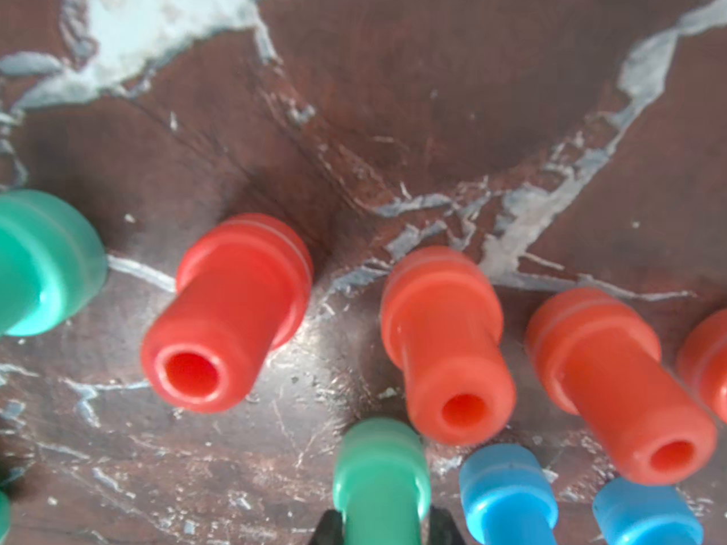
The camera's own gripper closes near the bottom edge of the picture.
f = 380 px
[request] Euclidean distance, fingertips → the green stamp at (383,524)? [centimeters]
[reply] 1.0 cm
